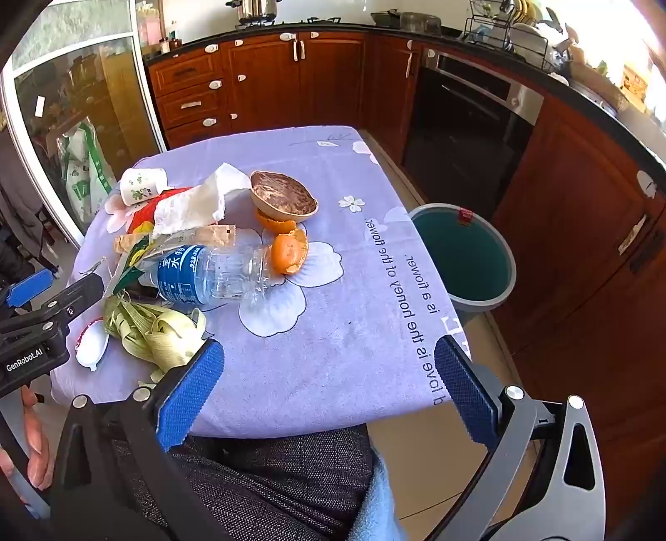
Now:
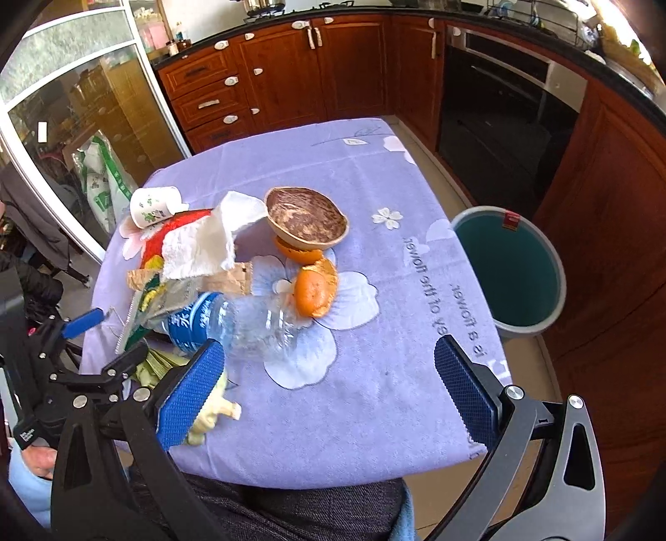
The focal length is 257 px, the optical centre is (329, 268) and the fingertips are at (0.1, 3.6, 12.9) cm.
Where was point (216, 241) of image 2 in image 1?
[207, 203]
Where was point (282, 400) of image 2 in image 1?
[255, 347]
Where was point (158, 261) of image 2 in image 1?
[147, 226]
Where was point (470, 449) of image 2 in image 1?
[433, 393]
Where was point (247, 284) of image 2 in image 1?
[230, 243]
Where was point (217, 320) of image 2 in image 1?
[204, 265]
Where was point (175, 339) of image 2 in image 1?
[162, 282]
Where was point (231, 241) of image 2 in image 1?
[222, 199]
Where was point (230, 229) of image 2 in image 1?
[222, 192]
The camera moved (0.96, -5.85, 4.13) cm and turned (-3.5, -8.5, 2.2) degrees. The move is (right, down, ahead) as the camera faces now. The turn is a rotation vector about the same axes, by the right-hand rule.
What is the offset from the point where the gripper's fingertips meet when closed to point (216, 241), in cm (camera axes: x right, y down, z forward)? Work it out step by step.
Match in image 1: (207, 203)
Lens distortion: too large to triangulate
Depth by eye ≈ 22.9 cm
Right of the camera ≈ -10.9 cm
Down from the camera ≈ -2.6 cm
From the fingertips = (right, down, depth) - fingertips = (-10.9, -2.6, 22.9) - (0.1, 3.6, 12.9) = (-11.0, -6.2, 10.0) cm
If I closed now, would that point be between the fingertips? no
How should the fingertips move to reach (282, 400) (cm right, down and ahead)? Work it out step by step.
Match in image 1: (255, 347)
Lens distortion: too large to triangulate
Depth by eye ≈ 21.7 cm
Right of the camera ≈ -4.5 cm
Down from the camera ≈ 12.6 cm
From the fingertips = (right, down, depth) - fingertips = (-4.5, 12.6, 21.7) - (0.1, 3.6, 12.9) = (-4.6, 9.0, 8.8) cm
If I closed now, would that point be between the fingertips? no
